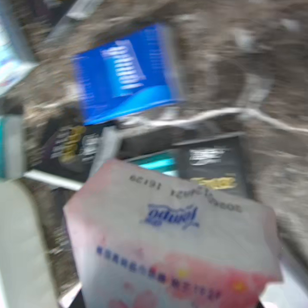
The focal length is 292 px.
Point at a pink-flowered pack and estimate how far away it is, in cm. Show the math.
Location: (172, 257)
Opposite edges: (75, 264), (280, 264)
Apparent size = 280 - 75 = 205 px
Real size ≈ 4.5 cm
Depth = focal length · real size / apparent size = 292 · 4.5 / 205 = 6.4 cm
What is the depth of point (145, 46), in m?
0.20
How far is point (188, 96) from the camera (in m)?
0.22
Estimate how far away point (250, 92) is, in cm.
20.8
